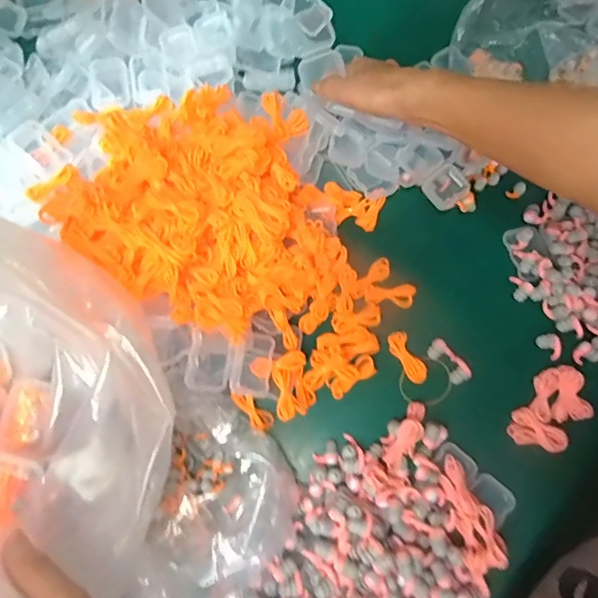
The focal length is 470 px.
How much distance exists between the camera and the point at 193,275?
39.6 cm

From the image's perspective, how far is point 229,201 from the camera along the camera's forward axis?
386 millimetres

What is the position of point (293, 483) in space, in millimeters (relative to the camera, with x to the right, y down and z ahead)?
(-5, 164, 417)

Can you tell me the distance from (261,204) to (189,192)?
0.061 metres

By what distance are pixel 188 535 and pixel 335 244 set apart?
28.3 centimetres

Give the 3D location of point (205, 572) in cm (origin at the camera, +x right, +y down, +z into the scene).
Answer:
(-7.2, 21.2, 36.4)

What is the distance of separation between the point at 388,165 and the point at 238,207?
17.2cm

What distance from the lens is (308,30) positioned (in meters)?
0.536

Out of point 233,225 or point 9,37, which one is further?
point 9,37

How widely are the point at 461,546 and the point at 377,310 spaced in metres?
0.218

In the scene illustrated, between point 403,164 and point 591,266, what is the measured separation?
0.212 metres

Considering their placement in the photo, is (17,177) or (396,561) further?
(17,177)

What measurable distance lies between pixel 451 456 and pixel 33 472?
0.334 meters

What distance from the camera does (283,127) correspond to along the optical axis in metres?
0.428

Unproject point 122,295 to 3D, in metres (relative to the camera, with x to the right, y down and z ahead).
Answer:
(-0.130, -0.002, 0.347)

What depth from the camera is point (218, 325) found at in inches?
15.61

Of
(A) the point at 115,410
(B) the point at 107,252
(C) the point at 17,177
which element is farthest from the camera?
(C) the point at 17,177

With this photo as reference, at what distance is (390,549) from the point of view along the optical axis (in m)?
0.381

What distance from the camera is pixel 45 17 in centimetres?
56.9

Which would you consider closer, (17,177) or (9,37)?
(17,177)

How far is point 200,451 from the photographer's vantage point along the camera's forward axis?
428 mm

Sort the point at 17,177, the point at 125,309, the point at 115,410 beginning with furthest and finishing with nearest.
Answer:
the point at 17,177 → the point at 125,309 → the point at 115,410

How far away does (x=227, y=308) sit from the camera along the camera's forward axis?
39.9cm
